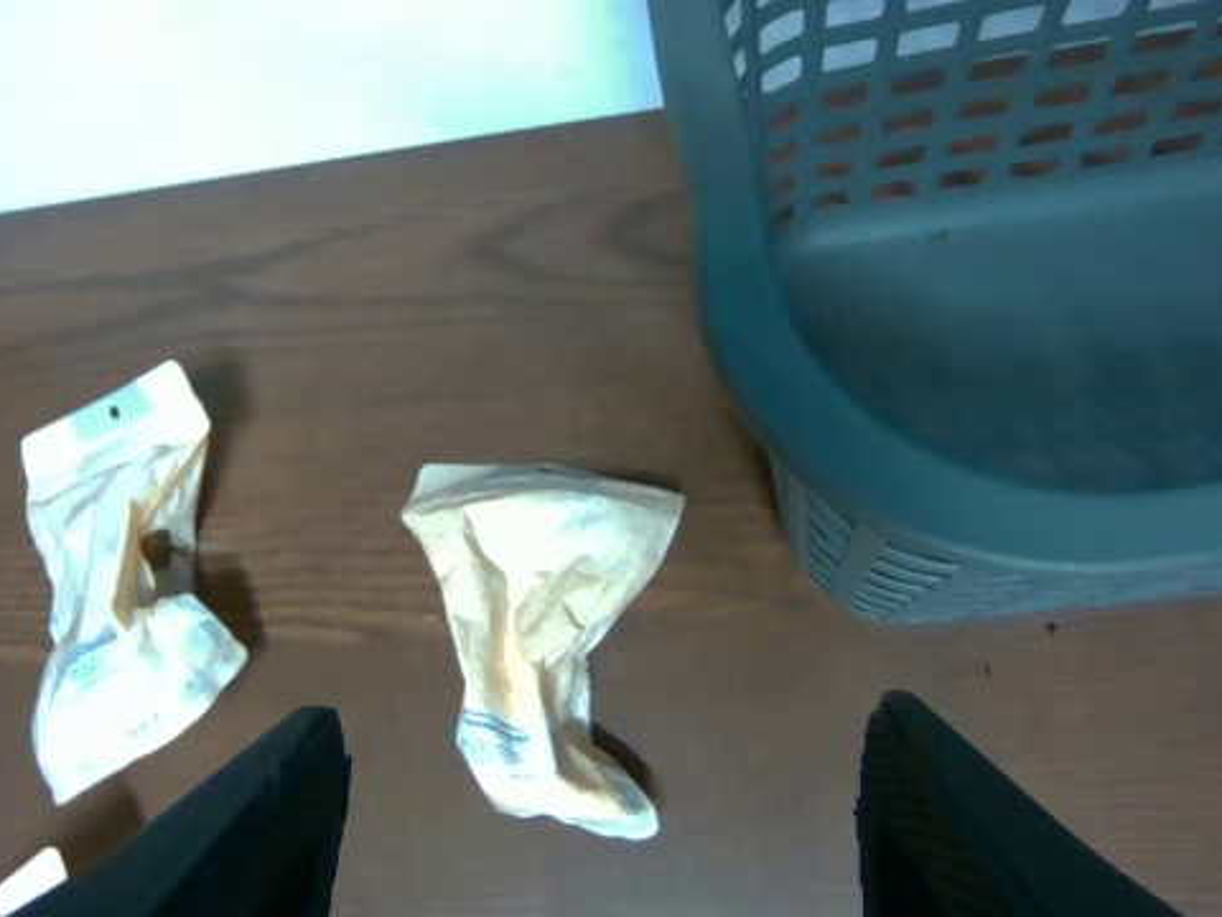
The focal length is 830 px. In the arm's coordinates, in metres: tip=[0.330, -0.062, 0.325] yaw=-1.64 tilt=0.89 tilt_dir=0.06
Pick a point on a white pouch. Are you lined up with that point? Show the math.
White pouch: pixel (146, 661)
Where the gripper would land if it went straight down: (652, 814)
Error right in the image ≈ -0.246 m
Error up in the image ≈ 0.068 m
Image right, in the arm's axes = (cos(yaw), sin(yaw)) = (cos(-1.64), sin(-1.64)) = (-0.069, -0.998)
Image up, in the arm's axes = (-sin(yaw), cos(yaw)) = (0.998, -0.069)
Move = error right * image right + error up * image up = -0.246 * (-0.069, -0.998) + 0.068 * (0.998, -0.069) = (0.085, 0.241) m
Target = tip + move = (0.330, -0.062) + (0.085, 0.241) = (0.415, 0.179) m
Distance to move = sqrt(0.085^2 + 0.241^2) = 0.256 m
Lined up (within 0.02 m)? 0.256 >= 0.02, so no
